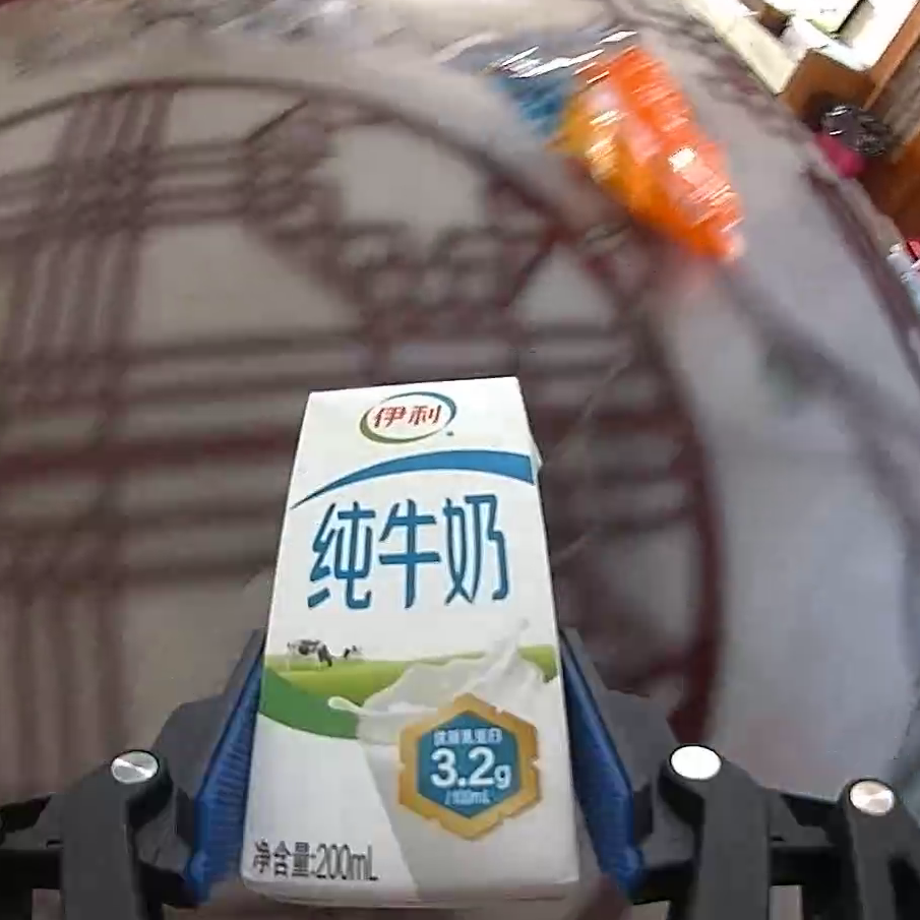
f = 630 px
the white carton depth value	9.4 cm
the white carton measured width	5.0 cm
